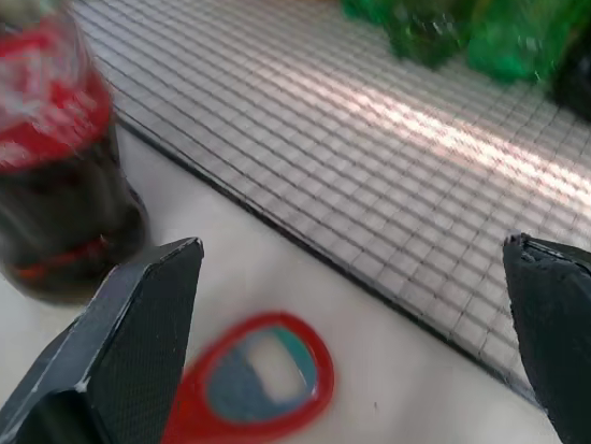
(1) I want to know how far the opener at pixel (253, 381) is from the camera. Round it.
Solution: Around 16 centimetres.
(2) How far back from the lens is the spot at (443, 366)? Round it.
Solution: Around 17 centimetres.
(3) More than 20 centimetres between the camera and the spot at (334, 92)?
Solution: Yes.
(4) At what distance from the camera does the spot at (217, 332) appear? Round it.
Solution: Around 17 centimetres.
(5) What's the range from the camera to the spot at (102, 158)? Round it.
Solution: Around 14 centimetres.
